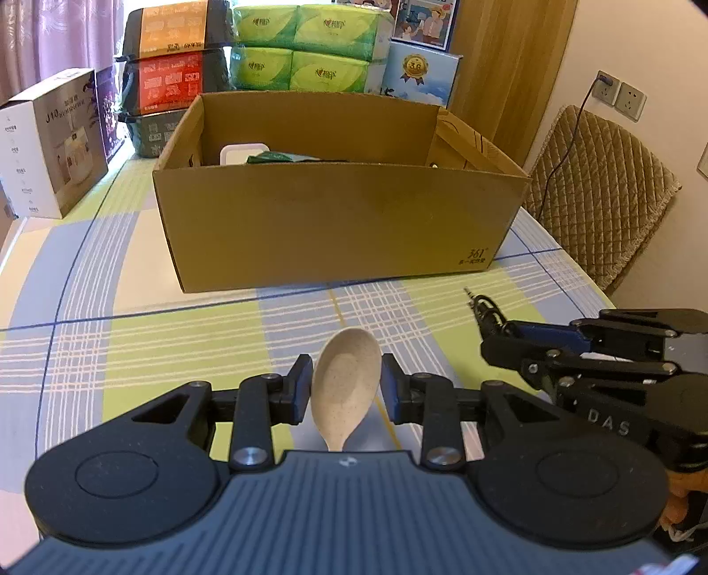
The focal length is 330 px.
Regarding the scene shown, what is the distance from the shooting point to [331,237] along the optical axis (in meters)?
0.27

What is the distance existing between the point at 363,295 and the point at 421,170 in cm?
12.8

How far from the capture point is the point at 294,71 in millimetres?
444

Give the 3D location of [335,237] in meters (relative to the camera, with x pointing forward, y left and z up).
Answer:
(0.270, 0.012, 0.036)

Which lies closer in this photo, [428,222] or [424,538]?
[424,538]

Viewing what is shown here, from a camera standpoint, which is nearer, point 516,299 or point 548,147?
point 516,299

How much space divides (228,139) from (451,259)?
30.4 centimetres

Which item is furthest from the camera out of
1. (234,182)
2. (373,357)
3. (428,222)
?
(428,222)

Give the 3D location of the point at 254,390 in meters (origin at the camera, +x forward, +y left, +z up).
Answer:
(0.088, 0.027, -0.031)

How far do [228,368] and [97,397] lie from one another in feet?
0.39

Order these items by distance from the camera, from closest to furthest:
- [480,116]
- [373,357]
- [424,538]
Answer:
[424,538]
[373,357]
[480,116]

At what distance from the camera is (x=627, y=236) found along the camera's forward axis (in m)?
0.60

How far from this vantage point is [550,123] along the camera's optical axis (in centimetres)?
79.4

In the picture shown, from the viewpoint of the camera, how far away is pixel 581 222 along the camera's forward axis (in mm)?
724

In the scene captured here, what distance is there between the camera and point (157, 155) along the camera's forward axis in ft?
1.46

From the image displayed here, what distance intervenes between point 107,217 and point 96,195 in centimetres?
7.6

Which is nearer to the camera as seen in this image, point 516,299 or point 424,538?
point 424,538

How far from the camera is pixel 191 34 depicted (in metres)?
0.33

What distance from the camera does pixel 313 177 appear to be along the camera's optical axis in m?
0.23

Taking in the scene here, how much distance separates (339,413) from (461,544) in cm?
11.5

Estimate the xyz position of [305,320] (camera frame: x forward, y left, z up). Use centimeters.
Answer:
(28.2, 3.7, -3.3)

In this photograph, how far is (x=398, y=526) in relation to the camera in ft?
0.14

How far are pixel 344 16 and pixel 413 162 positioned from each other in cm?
25.2
